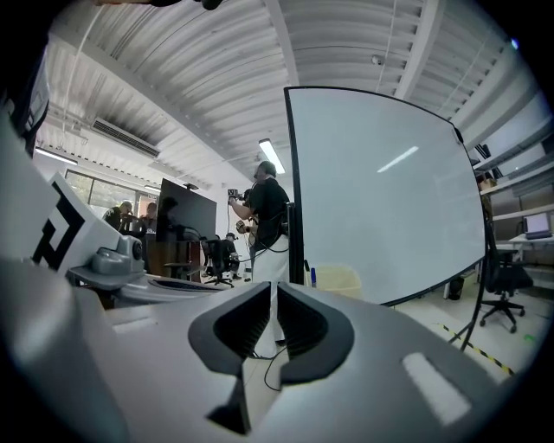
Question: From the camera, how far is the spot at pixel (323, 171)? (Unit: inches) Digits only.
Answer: 14.6

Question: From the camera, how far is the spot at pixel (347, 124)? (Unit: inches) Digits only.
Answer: 15.2

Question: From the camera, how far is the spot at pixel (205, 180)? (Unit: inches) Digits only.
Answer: 144.3

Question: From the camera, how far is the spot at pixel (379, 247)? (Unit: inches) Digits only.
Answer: 12.6

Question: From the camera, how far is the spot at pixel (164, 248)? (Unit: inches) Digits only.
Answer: 54.2

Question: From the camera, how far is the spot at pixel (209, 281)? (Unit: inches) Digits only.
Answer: 90.9

